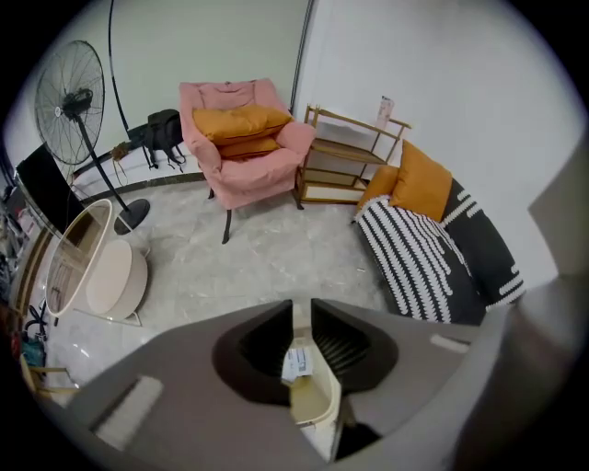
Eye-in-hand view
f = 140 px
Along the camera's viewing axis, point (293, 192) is 1196 millimeters out.
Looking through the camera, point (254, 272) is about 739 millimeters away.
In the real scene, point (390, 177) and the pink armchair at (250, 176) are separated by 725 millimeters, point to point.
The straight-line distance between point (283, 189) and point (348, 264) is 636 millimeters.
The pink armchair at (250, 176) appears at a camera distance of 584 millimeters.
